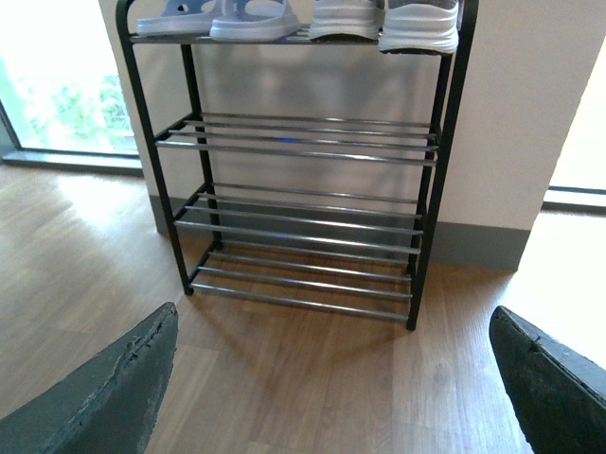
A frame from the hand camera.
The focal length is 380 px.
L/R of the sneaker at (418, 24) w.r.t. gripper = right
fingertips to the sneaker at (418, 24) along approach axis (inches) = 16.5
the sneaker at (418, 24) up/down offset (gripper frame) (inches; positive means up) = 2.4
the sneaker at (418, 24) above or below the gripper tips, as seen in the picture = above
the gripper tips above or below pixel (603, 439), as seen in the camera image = above
